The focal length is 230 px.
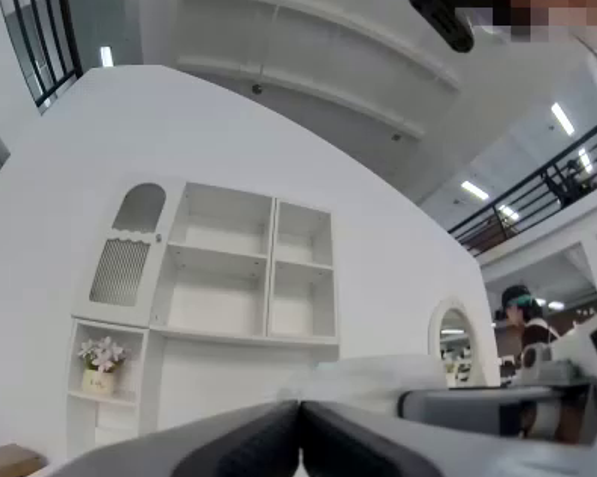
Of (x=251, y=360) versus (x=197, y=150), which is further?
(x=197, y=150)

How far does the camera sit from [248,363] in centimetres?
87.4

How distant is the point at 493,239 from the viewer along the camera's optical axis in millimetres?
3851

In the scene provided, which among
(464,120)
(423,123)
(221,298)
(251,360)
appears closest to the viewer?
(251,360)

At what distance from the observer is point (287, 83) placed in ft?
14.617

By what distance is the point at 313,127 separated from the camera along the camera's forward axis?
476.2 centimetres

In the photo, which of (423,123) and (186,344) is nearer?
(186,344)

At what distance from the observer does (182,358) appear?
798mm

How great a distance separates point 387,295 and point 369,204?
0.698 metres

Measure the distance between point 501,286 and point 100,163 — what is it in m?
5.613

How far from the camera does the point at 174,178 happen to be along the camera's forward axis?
0.939 metres

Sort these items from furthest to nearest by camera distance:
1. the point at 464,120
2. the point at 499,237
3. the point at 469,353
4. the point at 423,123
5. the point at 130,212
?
1. the point at 423,123
2. the point at 464,120
3. the point at 499,237
4. the point at 469,353
5. the point at 130,212

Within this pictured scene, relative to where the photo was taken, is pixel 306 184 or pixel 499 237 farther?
pixel 499 237

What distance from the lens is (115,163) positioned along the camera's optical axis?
1.168 meters

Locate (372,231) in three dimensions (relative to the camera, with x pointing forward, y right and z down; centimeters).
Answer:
(153.3, 50.4, -5.6)

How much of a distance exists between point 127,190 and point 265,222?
2.167ft

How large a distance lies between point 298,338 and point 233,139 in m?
1.400

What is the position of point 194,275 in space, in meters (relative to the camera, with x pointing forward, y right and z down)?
(1.001, -0.491, 0.162)

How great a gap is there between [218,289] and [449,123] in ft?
20.344

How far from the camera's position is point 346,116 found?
5046mm

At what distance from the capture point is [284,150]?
1.664 m

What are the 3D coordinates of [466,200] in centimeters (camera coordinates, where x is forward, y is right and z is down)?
(540.0, 442.5, -119.5)

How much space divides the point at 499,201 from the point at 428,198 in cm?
183.8
